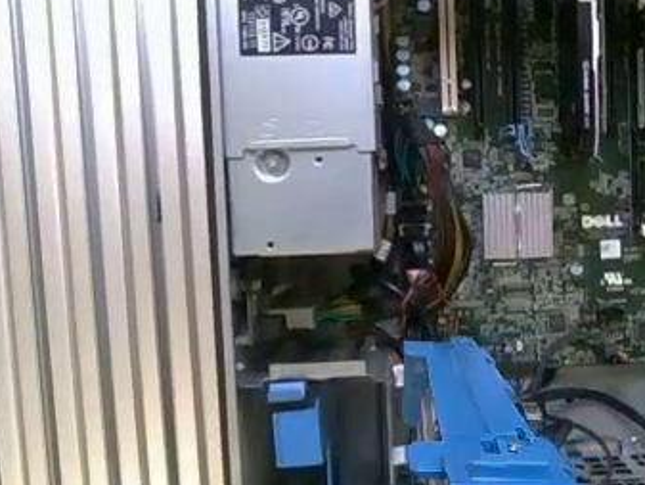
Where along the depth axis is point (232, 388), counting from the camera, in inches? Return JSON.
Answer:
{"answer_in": 13.4}
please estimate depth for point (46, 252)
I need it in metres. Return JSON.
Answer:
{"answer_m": 0.531}
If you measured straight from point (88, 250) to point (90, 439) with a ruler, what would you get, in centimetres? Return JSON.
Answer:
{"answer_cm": 12.9}
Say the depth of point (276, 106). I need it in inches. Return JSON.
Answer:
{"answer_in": 13.4}
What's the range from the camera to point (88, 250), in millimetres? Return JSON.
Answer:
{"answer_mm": 529}
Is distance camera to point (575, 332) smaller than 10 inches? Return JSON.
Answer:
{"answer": false}
